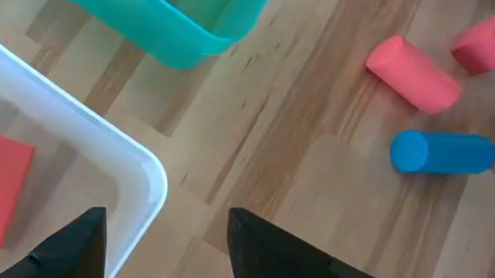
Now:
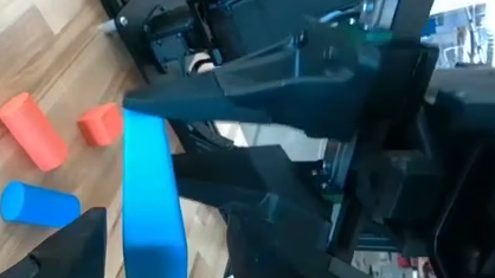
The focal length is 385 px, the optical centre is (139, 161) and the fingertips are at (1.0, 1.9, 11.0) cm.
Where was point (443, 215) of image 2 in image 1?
out of view
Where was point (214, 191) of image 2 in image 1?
out of view
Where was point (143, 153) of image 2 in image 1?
out of view
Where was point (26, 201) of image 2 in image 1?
[431, 149]
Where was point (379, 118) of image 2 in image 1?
out of view
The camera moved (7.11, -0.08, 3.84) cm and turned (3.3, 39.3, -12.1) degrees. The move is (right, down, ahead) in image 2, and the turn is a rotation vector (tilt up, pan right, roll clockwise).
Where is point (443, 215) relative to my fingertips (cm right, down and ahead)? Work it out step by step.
In image 1: out of view, so can't triangulate
Depth ≈ 14.8 cm
Right of the camera ≈ 11.9 cm
Down from the camera ≈ 2.1 cm
From the fingertips = (right, down, depth) − fingertips = (11.9, 2.1, 14.8) − (1.0, 1.9, 11.0) = (10.9, 0.2, 3.8) cm
Between the fingers? no
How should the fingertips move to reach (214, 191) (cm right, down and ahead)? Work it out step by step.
In image 1: out of view, so can't triangulate
Depth ≈ 18.2 cm
Right of the camera = (x − centre x) × depth ÷ focal length = (214 − 139) × 18.2 ÷ 385 = 3.5 cm
Down from the camera = (y − centre y) × depth ÷ focal length = (191 − 161) × 18.2 ÷ 385 = 1.4 cm
From the fingertips = (right, down, depth) − fingertips = (3.5, 1.4, 18.2) − (1.0, 1.9, 11.0) = (2.5, -0.5, 7.2) cm
Between the fingers? no
